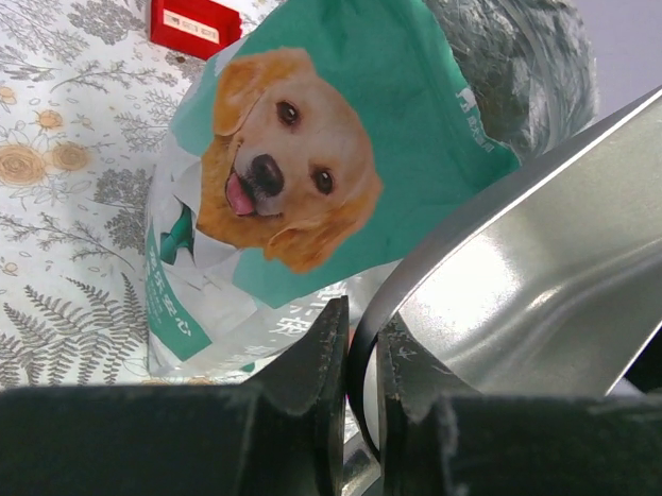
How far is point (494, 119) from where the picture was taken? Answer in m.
0.241 m
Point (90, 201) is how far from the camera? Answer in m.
0.443 m
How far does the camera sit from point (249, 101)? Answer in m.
0.239 m
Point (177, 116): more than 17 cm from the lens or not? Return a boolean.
true
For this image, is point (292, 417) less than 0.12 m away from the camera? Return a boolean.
true
